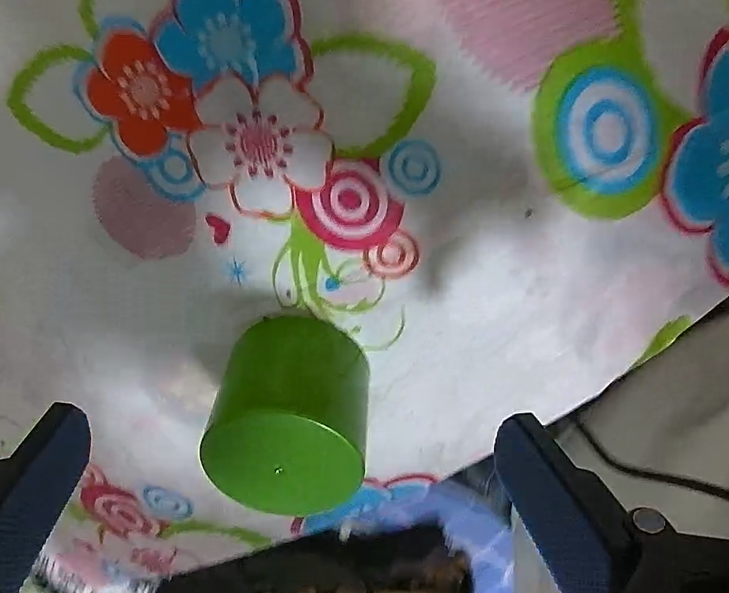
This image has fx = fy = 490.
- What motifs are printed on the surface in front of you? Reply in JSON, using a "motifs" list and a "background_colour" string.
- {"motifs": ["flowers", "concentric circles", "leaves", "a small heart", "curling vines"], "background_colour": "white"}
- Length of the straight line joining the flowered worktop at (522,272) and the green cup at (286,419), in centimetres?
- 8.8 cm.
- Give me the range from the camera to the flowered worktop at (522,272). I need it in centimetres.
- 15.5 cm.
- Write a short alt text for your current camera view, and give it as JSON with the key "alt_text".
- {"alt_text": "A green cup-like object on a colourful patterned surface, seen between the dark fingers of a robot gripper"}
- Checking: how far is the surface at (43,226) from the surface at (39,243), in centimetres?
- 0.8 cm.
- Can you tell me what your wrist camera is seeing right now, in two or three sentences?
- I'm looking at a green, cup-shaped object resting on a white cloth or sheet covered in a bright printed design. The tips of my gripper's dark fingers show at the left and right edges. Beyond the edge of the printed surface there is a dark cable on the right and some cluttered, hard-to-identify things at the bottom.
